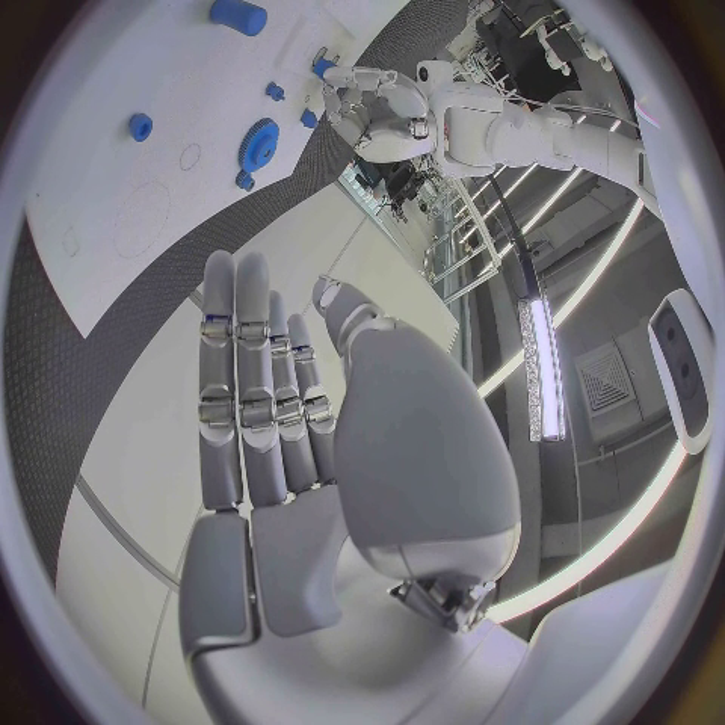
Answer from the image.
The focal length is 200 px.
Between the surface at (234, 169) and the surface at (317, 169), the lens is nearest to the surface at (234, 169).
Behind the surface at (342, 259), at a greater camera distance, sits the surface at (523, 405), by 665 mm.
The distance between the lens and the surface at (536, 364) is 490 mm.
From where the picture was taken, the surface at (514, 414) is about 2001 mm away.
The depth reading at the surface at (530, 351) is 510 mm.
